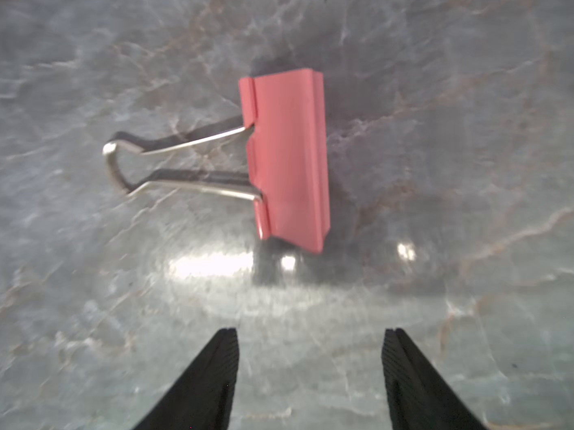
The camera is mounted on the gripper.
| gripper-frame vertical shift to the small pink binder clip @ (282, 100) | 0.075 meters up |
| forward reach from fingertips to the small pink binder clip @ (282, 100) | 0.018 meters |
